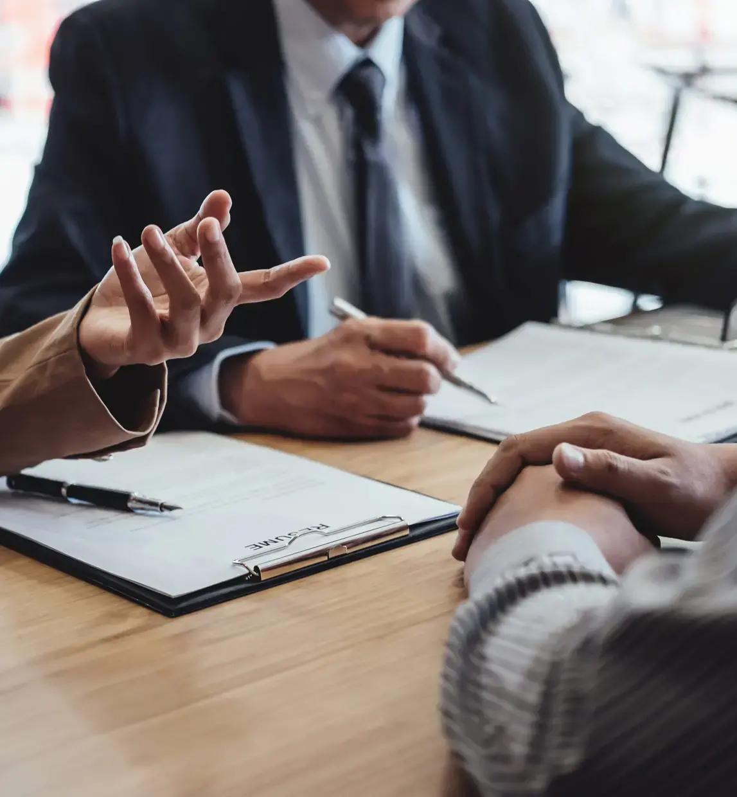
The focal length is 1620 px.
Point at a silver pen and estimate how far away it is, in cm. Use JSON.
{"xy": [355, 313], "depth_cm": 102.0}
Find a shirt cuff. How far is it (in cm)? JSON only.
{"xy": [535, 548], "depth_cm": 65.4}
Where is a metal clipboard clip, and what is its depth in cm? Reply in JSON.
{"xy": [324, 547], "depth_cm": 75.1}
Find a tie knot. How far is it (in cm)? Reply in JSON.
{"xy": [365, 96], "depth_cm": 120.3}
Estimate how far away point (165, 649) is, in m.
0.682
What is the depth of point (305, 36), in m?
1.207
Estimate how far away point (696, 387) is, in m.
0.992
